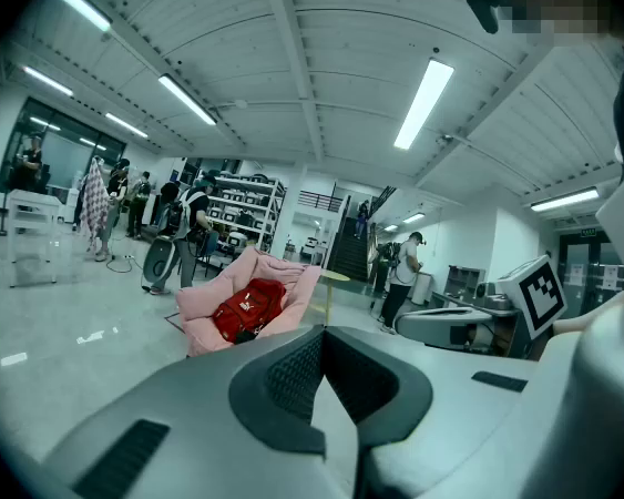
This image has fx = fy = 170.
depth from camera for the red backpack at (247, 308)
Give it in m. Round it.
I'd estimate 0.9 m.
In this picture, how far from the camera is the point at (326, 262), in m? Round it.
Roughly 5.1 m from the viewpoint.
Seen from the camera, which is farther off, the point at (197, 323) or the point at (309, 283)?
The point at (309, 283) is deeper.
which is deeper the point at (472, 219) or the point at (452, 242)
The farther one is the point at (452, 242).
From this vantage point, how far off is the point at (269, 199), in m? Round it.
Around 3.0 m.
